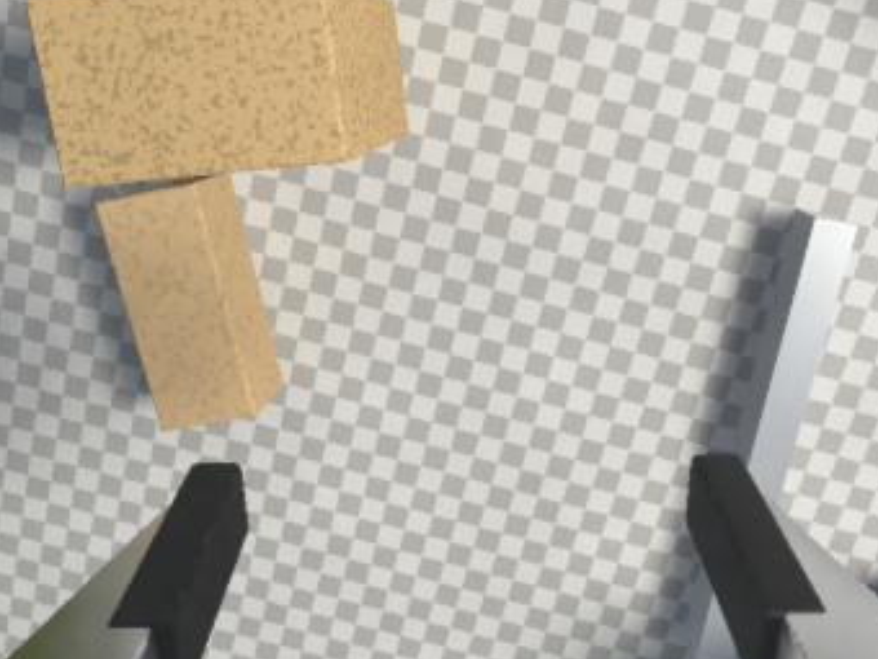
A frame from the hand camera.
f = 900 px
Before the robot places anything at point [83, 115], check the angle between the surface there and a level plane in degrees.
0 deg
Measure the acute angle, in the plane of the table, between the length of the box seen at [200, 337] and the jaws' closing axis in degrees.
80 deg
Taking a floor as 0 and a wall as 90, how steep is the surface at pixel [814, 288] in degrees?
1 deg
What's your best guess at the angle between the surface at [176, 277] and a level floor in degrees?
0 deg
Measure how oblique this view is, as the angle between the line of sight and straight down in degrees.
17 deg
